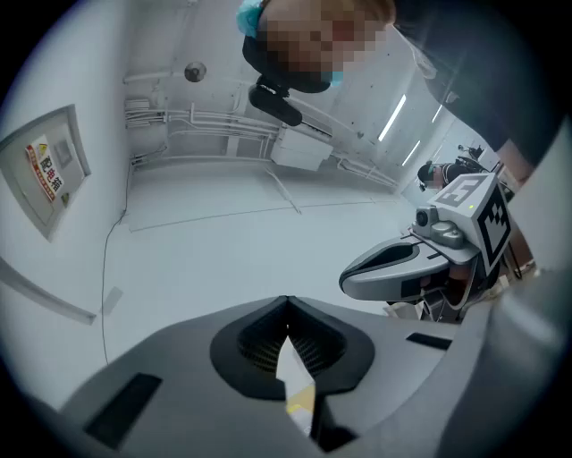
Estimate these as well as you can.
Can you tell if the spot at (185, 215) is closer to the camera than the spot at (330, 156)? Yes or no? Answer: yes
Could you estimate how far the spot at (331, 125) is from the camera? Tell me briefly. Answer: It's roughly 2.27 meters from the lens.
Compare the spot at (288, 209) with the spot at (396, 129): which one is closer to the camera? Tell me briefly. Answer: It looks like the spot at (288, 209) is nearer.
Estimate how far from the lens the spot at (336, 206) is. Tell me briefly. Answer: 2.06 meters from the camera.
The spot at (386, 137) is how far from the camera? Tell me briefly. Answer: About 2.96 meters.
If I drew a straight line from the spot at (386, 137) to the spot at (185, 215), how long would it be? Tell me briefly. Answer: Estimated: 5.00 meters.
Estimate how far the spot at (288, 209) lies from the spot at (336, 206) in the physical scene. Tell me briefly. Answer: They're about 0.94 meters apart.
